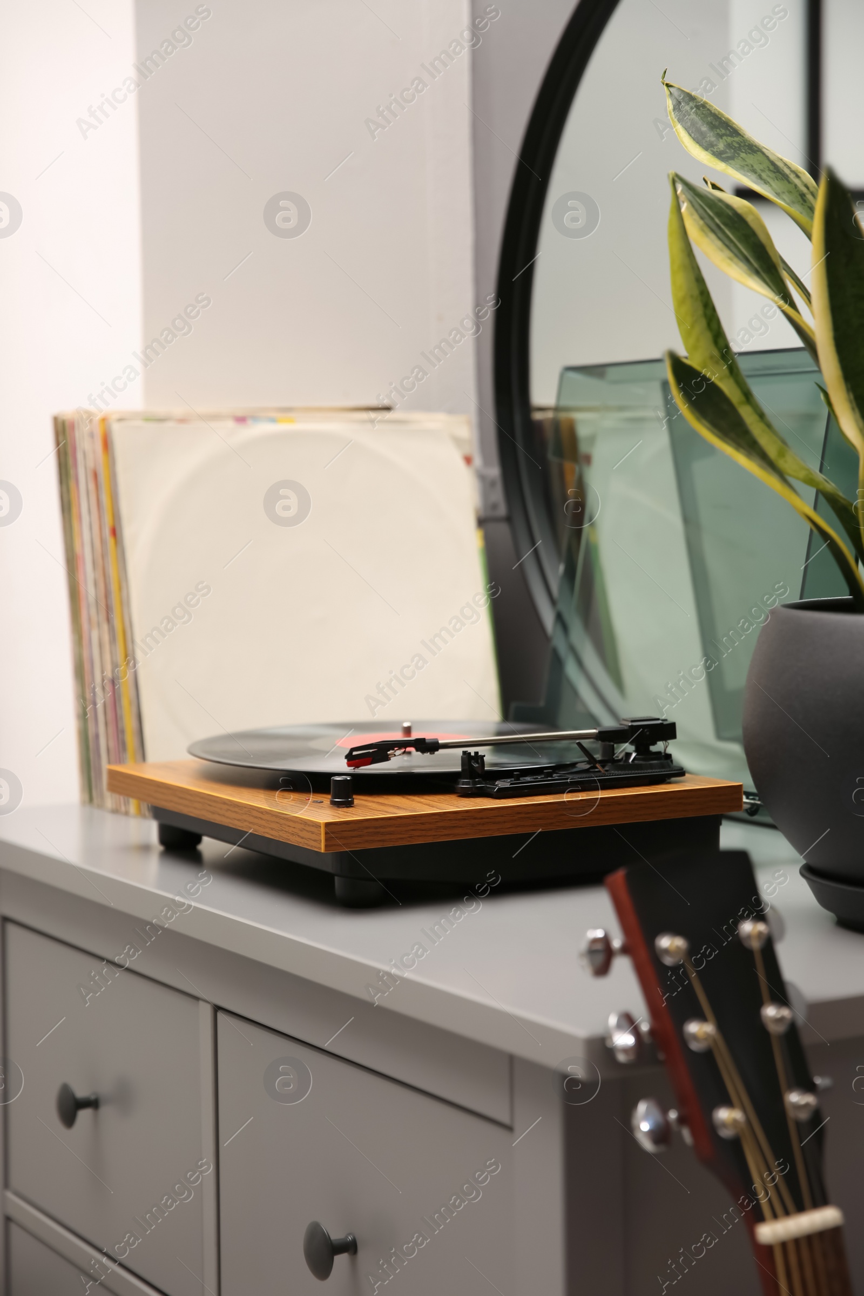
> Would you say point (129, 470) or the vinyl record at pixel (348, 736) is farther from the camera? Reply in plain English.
That's point (129, 470).
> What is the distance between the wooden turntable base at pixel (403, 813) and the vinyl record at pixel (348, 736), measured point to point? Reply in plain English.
Estimated: 0.20m.
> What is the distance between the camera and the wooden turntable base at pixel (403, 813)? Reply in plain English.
Maybe 1.24m.
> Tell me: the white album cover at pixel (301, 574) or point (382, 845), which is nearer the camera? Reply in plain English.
That would be point (382, 845).
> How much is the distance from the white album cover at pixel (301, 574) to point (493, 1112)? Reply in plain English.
approx 0.75m
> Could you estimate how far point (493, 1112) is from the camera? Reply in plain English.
The depth is 1.09m.
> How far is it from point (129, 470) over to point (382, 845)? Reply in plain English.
Roughly 0.58m.
